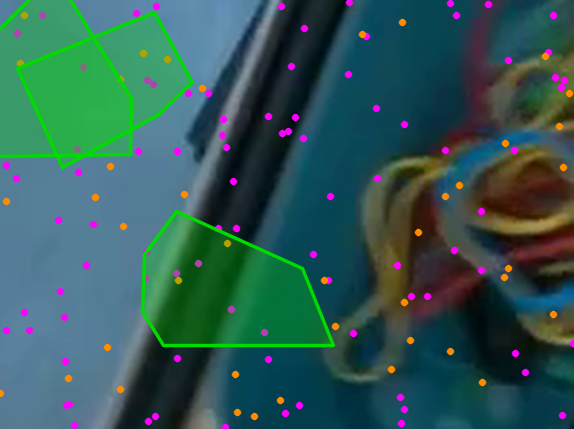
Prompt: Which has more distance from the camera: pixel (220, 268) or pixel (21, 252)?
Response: pixel (21, 252)

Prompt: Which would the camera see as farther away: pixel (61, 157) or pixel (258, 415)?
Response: pixel (61, 157)

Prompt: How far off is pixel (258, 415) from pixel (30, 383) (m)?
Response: 1.25

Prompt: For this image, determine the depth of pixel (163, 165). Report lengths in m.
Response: 1.45

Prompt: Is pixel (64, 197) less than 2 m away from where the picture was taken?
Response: yes

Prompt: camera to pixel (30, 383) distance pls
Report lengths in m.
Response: 1.48

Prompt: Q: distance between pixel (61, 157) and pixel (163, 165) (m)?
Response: 0.18

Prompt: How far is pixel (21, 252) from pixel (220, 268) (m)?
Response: 1.22

